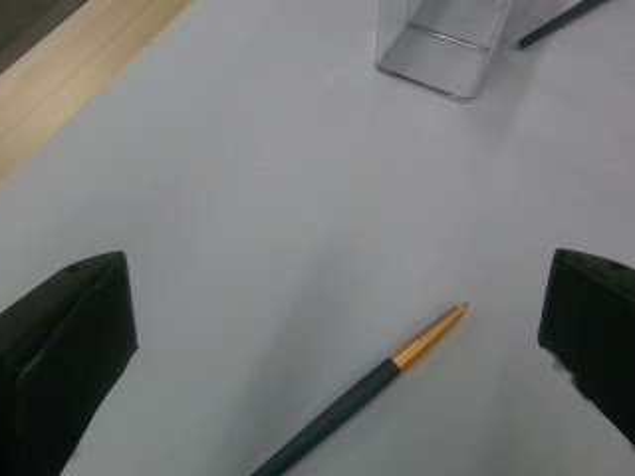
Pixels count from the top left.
(1) Which one is more in the foreground, the surface at <389, 383> or the surface at <556, 199>? Answer in a sentence.
Solution: Looking at the surface at <389, 383> and the surface at <556, 199>, the camera sits closer to the surface at <389, 383>.
(2) Which one is more in the foreground, the surface at <213, 350> or the surface at <618, 127>? Answer in a sentence.
Solution: Looking at the surface at <213, 350> and the surface at <618, 127>, the camera sits closer to the surface at <213, 350>.
(3) I want to know how far the surface at <524, 300> is from the surface at <389, 383>. Use inches. Round it. Answer in a sentence.
Solution: distance from the surface at <524, 300> to the surface at <389, 383> is roughly 3 inches
(4) distance from camera to the surface at <362, 421>? Use inches. Round it. Answer in a sentence.
Solution: The camera is separated from the surface at <362, 421> by 6 inches.
(5) What depth does the camera see the surface at <179, 336> at? Use inches. Round it. Answer in a sentence.
Solution: Looking through the camera, the surface at <179, 336> is about 7 inches away.
